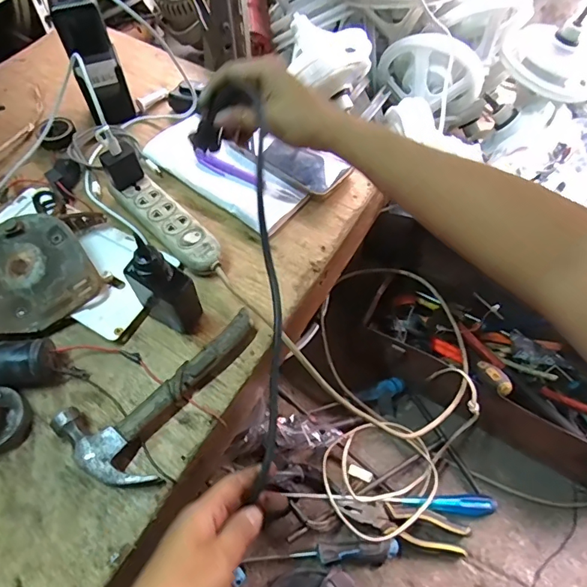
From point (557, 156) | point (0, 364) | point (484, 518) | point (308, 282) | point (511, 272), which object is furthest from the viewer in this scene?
point (484, 518)

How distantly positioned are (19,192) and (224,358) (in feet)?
1.16

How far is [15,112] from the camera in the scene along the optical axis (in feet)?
2.12

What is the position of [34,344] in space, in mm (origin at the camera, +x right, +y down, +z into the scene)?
(-247, 49, 432)

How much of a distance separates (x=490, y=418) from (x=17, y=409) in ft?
2.14

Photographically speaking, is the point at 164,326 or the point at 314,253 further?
the point at 314,253

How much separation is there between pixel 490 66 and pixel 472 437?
2.009 feet

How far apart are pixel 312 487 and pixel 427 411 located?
228mm

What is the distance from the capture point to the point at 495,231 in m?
0.36

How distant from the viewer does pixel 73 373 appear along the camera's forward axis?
17.58 inches

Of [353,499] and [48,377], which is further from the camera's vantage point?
[353,499]

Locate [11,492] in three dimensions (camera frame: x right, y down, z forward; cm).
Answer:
(-25.1, 17.7, 40.4)

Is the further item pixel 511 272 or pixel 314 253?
pixel 314 253

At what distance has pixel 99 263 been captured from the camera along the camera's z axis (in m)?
0.52

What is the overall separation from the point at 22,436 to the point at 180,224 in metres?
0.26

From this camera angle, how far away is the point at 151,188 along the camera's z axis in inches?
21.25

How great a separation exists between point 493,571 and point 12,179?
0.85 metres

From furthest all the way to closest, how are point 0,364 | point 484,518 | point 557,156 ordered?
point 484,518
point 557,156
point 0,364

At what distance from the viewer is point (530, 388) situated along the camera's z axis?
68.5 cm

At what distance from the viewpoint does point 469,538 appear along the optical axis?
68.0 centimetres

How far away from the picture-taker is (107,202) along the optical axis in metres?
0.55

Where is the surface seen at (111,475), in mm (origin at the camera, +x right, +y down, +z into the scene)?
(-156, 156, 389)

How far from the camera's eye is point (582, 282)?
0.32 meters
